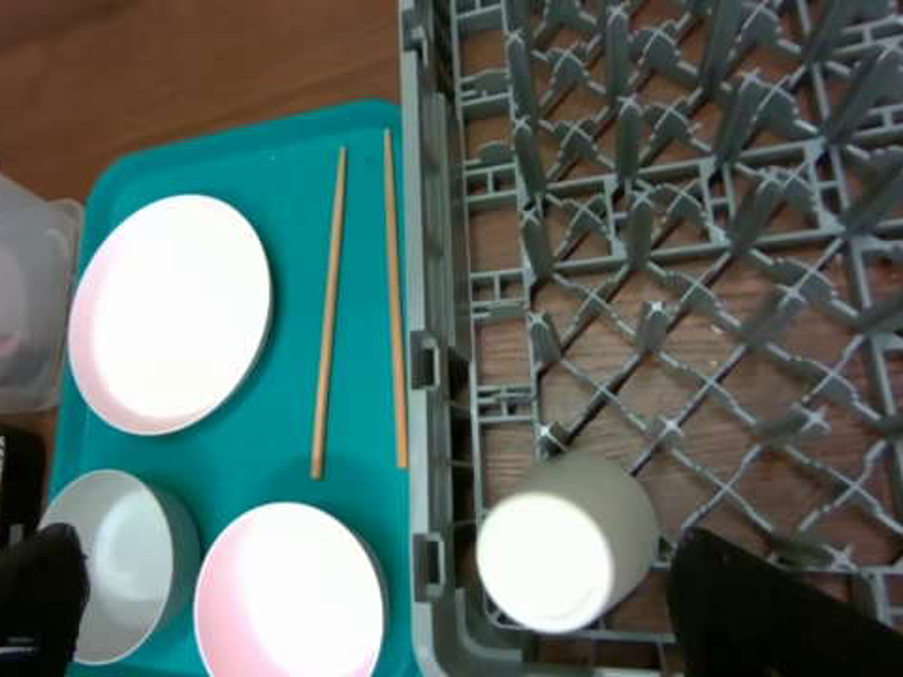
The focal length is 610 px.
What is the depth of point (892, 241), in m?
0.302
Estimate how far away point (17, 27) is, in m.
0.627
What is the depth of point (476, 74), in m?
0.421
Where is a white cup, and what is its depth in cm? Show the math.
Location: (570, 535)
Edge pixels: (516, 492), (622, 598)
Span in pixels = sqrt((622 - 516)**2 + (598 - 492)**2) = 150 px
Real span ~ 5.8 cm
Depth = focal length * real span / span in pixels = 610 * 5.8 / 150 = 23.6 cm
